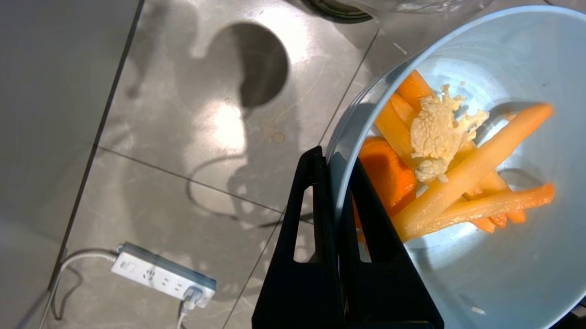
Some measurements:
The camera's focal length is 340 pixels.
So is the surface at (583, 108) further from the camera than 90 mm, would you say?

yep

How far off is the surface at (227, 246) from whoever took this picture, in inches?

28.4 in, roughly.

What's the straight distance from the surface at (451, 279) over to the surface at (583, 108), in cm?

Best guess: 8.3 cm.

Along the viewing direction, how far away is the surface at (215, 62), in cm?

Maybe 58.9 cm.

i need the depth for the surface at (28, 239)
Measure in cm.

Roughly 40.5 cm.

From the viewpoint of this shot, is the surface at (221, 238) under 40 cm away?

nope

